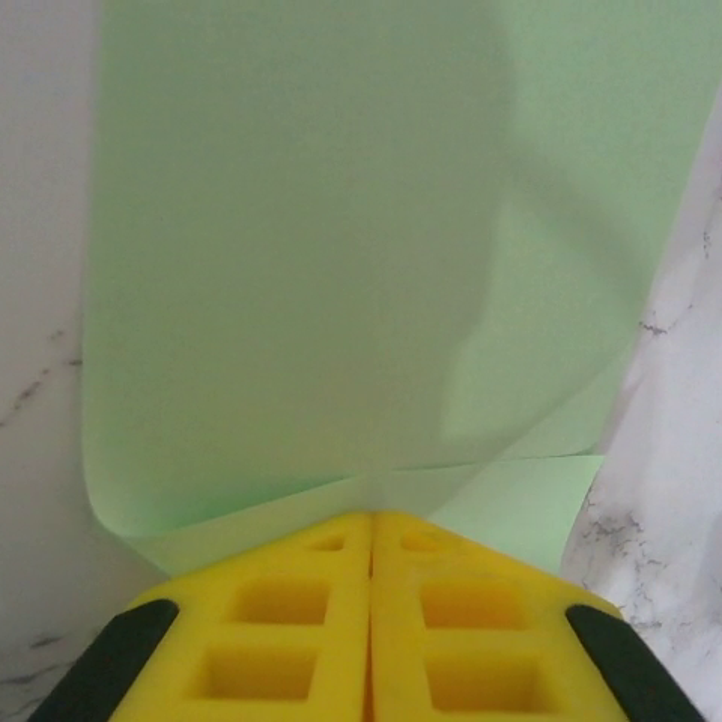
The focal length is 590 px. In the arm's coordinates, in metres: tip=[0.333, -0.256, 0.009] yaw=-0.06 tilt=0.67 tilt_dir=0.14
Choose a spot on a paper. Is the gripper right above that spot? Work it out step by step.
Paper: at (337, 226)
Where the gripper would land: (371, 542)
Gap right in the picture: about -0.006 m
Gap up in the picture: about 0.051 m
Picture right, in the arm's axes = (cos(yaw), sin(yaw)) = (cos(-0.06), sin(-0.06)) = (0.998, -0.060)
Picture up, in the arm's axes = (-sin(yaw), cos(yaw)) = (0.060, 0.998)
Move = gap right * picture right + gap up * picture up = -0.006 * (0.998, -0.060) + 0.051 * (0.060, 0.998) = (-0.003, 0.051) m
Target = tip + move = (0.333, -0.256) + (-0.003, 0.051) = (0.330, -0.205) m
Length of the move = sqrt((-0.003)^2 + 0.051^2) = 0.051 m
Lined up (within 0.02 m)? 0.051 >= 0.02, so no
